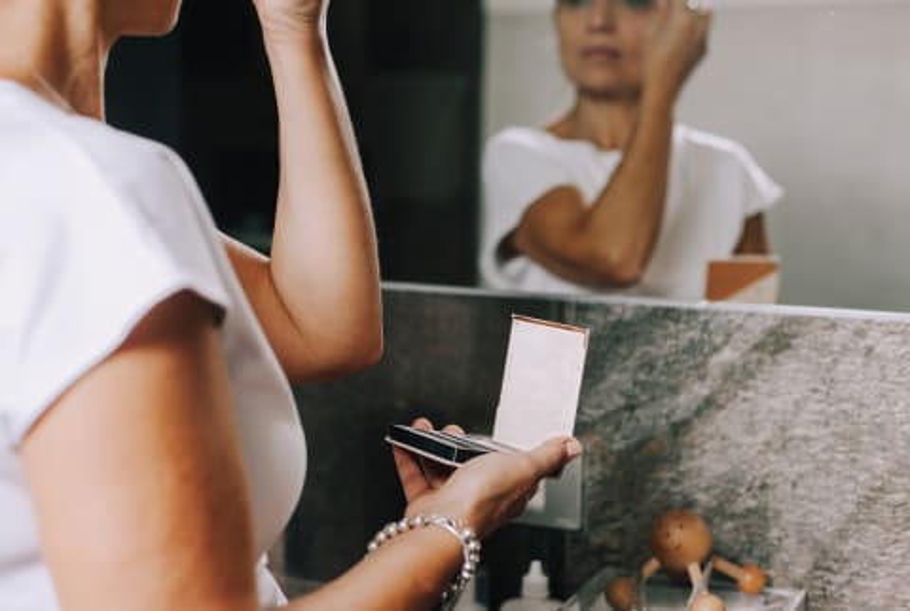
The beaded bracelet at (450, 528) and pixel (838, 424) differ in depth, and the closer of them is the beaded bracelet at (450, 528).
The picture puts pixel (776, 321) at a depth of 1.70 m.
The camera is separated from pixel (228, 501) by 1.07 m.
From the viewpoint of this photo, pixel (173, 424) is 1.04 m away.
